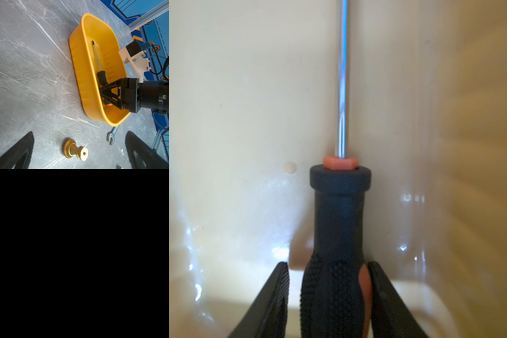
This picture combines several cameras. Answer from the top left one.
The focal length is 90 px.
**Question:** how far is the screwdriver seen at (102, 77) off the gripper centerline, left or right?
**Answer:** Right: 67mm.

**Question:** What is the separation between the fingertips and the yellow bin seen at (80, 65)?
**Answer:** 147mm.

